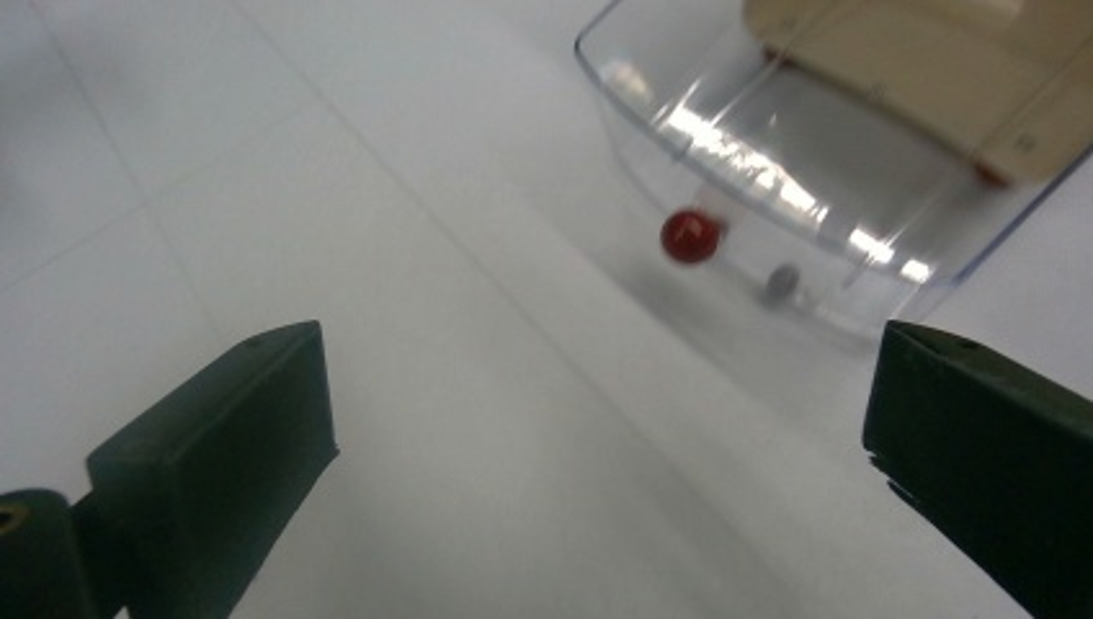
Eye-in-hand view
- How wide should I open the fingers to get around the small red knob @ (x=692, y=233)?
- 0.6 inches
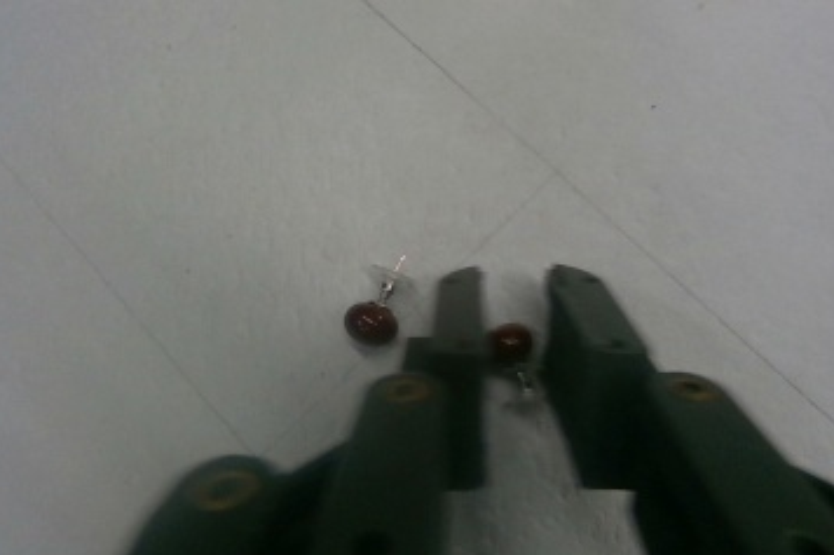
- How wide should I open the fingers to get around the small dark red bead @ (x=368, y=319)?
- 0.4 inches
